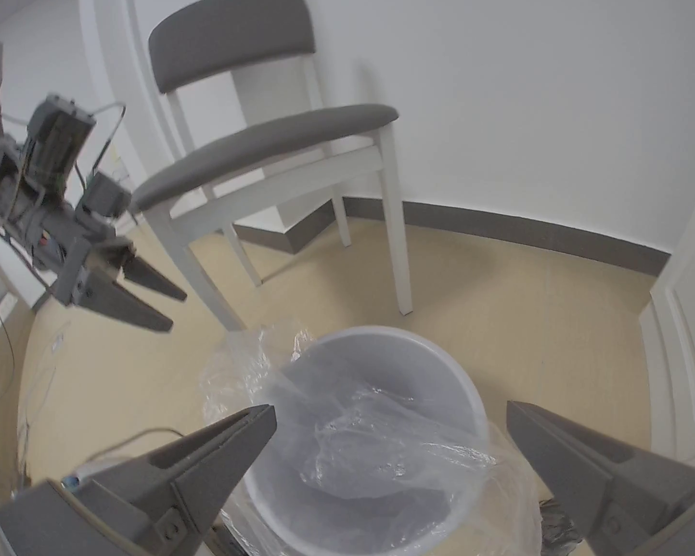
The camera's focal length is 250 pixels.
| sensor-to-pixel (405,139) distance | 690 millimetres |
| nearer the camera, pixel (290,148) or pixel (281,215) | pixel (290,148) |
| 3D distance between pixel (601,265) and pixel (293,109) | 1086 millimetres |
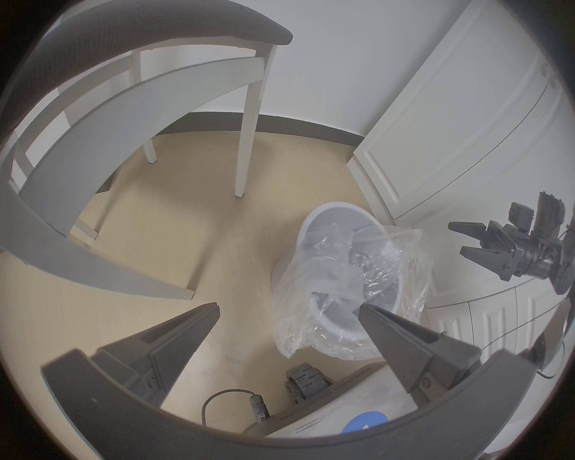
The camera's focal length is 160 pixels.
| sensor-to-pixel (279,226) distance | 491 millimetres |
| nearer the camera, pixel (372,199) or pixel (401,199) | pixel (401,199) |
| 3D distance between pixel (382,156) and pixel (305,119) | 420 millimetres |
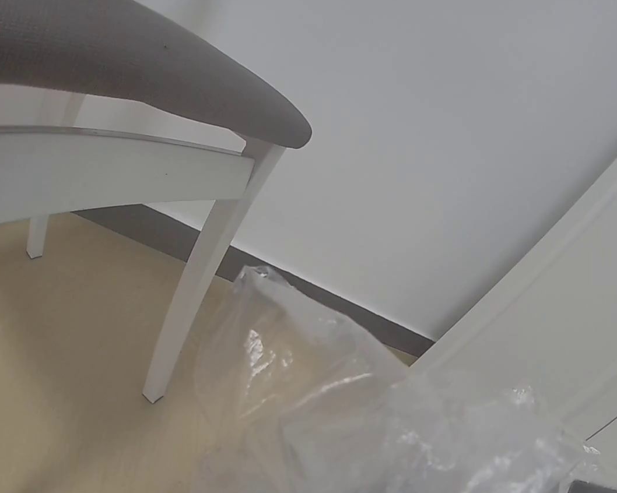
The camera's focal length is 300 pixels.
| sensor-to-pixel (477,208) distance | 751 millimetres |
| nearer the camera, pixel (237,236) or pixel (603,416) | pixel (603,416) |
| 3D distance between pixel (477,208) and pixel (597,166) | 460 millimetres |
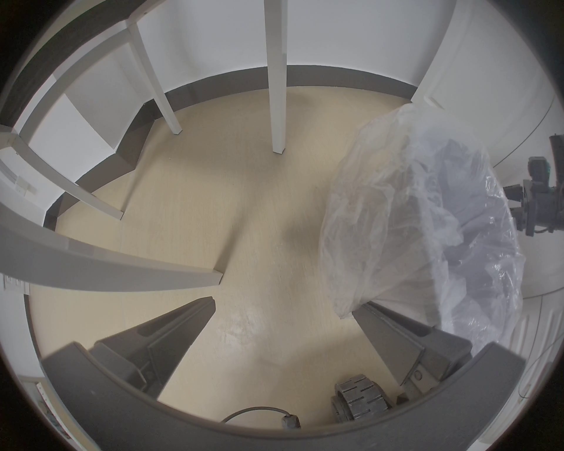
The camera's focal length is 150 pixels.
| sensor-to-pixel (210,117) distance | 426 millimetres |
| 3D distance between pixel (219,228) and pixel (294,183) | 192 millimetres |
